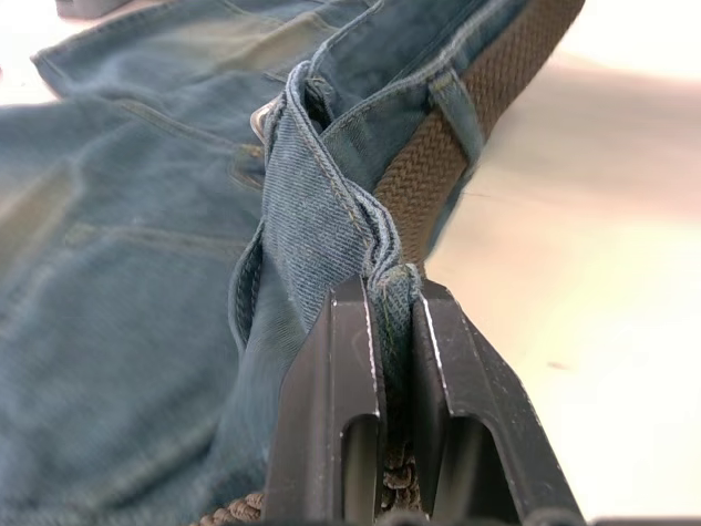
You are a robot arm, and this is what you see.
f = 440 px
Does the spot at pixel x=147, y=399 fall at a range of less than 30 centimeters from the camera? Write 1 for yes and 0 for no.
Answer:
1
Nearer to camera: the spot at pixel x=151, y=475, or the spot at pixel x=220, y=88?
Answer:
The spot at pixel x=151, y=475
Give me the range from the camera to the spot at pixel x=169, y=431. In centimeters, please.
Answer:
15.2 centimeters
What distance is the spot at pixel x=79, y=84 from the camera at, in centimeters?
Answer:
31.3 centimeters
